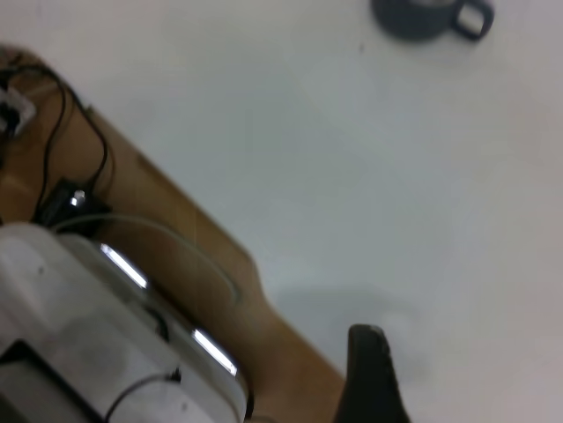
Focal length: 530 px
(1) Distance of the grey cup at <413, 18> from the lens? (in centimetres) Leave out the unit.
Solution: 51.5
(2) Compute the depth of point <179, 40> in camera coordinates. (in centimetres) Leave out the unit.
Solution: 58.0
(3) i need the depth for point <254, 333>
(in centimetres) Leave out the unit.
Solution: 54.9
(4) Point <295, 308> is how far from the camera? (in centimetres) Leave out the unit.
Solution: 54.3
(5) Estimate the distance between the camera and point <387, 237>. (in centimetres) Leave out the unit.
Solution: 55.0
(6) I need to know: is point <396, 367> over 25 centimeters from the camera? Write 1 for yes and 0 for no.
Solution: 1
